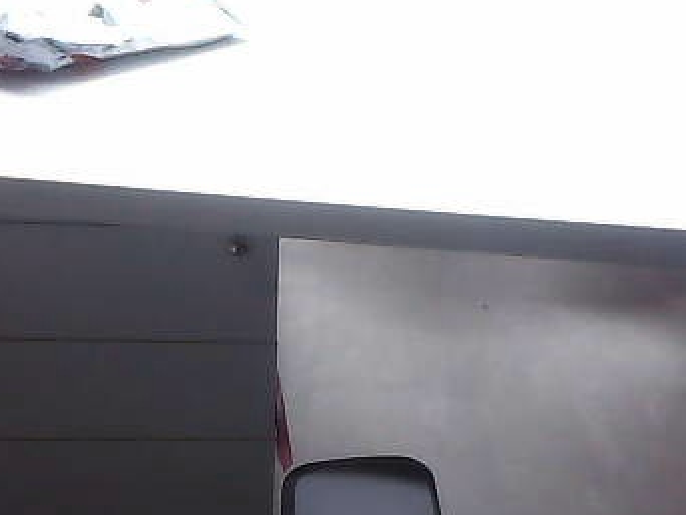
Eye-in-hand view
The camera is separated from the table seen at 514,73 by 0.779 meters.
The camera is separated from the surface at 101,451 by 1.046 meters.
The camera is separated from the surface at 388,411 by 1.710 meters.
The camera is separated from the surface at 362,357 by 1.854 meters.
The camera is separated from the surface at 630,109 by 0.713 meters.
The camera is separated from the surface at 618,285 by 2.173 meters.
